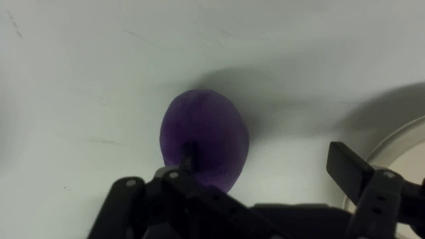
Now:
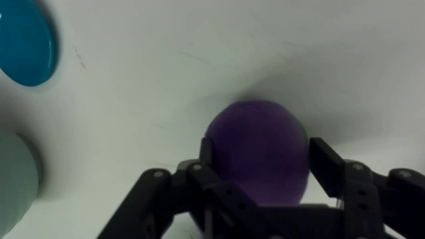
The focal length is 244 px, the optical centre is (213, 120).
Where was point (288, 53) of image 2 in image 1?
[224, 41]
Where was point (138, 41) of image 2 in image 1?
[81, 15]
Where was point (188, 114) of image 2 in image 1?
[130, 93]
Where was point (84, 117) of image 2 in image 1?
[17, 90]
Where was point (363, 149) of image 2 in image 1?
[281, 130]
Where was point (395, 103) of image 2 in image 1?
[307, 91]
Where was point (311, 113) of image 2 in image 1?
[242, 96]
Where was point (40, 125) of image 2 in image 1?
out of view
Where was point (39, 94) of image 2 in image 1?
out of view
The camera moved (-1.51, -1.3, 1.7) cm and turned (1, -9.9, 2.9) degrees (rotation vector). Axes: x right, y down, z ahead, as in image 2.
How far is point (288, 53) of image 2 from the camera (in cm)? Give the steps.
Match in image 1: (224, 41)
Lens distortion: small
With the camera's turn undone = (224, 41) rotated by (-1, 9.9, -2.9) degrees = (263, 42)
Shift in x = 263 - 288 = -25 px
Pixels from centre = 263 - 213 = 50 px
Depth = (focal length * move right - pixels from centre * move ahead) / shift = (244 * (-1.51) - 50 * 1.7) / (-25) = (-368.44 - 85) / (-25) = -453.44 / (-25) = 18.1 cm
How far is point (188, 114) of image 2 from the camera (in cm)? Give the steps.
Match in image 1: (130, 93)
Lens distortion: small
With the camera's turn undone = (130, 93) rotated by (-1, 9.9, -2.9) degrees = (174, 101)
Shift in x = 174 - 188 = -14 px
Pixels from centre = 174 - 213 = -39 px
Depth = (focal length * move right - pixels from centre * move ahead) / shift = (244 * (-1.51) - (-39) * 1.7) / (-14) = (-368.44 - (-66.3)) / (-14) = -302.14 / (-14) = 21.6 cm
